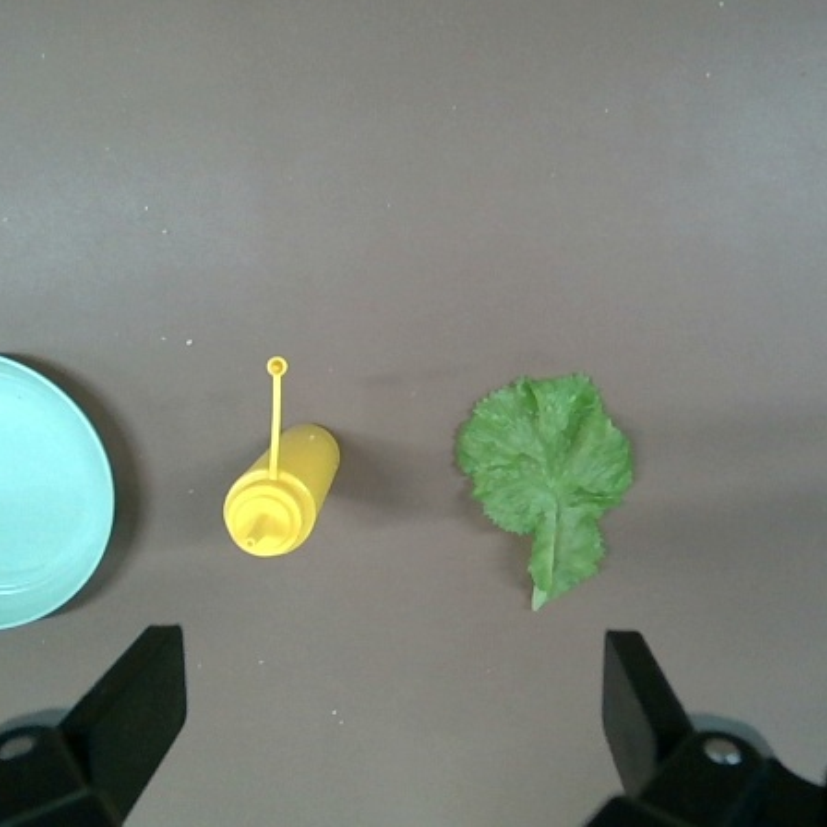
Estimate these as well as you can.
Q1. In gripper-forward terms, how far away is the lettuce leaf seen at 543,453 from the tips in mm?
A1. 332 mm

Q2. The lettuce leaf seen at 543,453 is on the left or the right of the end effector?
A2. right

